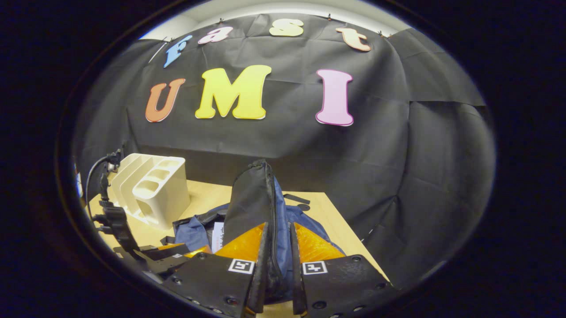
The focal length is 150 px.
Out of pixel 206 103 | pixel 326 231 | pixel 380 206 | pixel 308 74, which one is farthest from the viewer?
pixel 380 206

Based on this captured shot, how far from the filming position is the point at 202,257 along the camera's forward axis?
6.1 cm

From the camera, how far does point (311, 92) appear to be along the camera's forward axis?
1.671 ft

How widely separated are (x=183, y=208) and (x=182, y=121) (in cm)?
49.1

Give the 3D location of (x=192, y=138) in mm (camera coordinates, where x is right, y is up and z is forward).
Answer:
(-427, 185, 595)

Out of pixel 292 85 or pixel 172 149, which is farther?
pixel 172 149

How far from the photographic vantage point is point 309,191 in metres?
0.705

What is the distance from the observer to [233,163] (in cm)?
62.3

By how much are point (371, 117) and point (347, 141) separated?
180mm

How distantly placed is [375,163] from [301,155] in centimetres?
36.0

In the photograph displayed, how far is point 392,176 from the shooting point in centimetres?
57.4

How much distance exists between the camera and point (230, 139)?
1.945 ft

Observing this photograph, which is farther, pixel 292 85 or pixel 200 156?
pixel 200 156

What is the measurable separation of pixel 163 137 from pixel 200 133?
0.268 meters

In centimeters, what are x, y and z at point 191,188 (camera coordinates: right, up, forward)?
(-42.0, -8.8, 59.4)

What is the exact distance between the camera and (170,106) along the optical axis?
1.767 feet

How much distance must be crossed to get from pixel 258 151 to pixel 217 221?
0.358 m

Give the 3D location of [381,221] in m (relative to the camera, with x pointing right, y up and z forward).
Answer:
(0.597, -0.324, 0.654)

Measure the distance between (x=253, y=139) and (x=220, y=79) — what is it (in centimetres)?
39.3

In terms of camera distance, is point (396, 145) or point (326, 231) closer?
point (326, 231)

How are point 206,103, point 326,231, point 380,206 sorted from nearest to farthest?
point 326,231 < point 206,103 < point 380,206

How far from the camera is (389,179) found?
22.95 inches

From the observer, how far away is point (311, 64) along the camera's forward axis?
477mm
